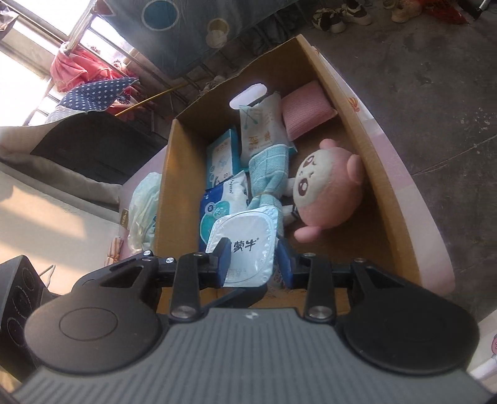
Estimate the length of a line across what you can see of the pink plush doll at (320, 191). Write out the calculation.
Actual size ≈ 7.8 cm
Edge pixels: (297, 172), (350, 216)
Size in the image = √((350 − 297)² + (216 − 172)²) = 69 px
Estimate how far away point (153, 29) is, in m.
1.049
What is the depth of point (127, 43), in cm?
113.2
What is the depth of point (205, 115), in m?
0.442
